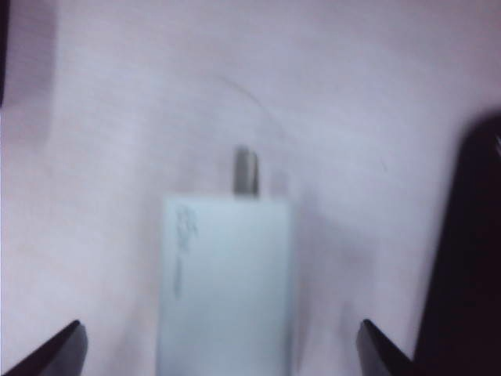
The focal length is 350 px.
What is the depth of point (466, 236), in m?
0.13
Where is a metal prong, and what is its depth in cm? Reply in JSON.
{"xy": [246, 171], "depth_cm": 14.5}
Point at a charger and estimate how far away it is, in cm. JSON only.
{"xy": [228, 283], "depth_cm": 10.6}
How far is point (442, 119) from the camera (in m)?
0.13
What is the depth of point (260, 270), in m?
0.10
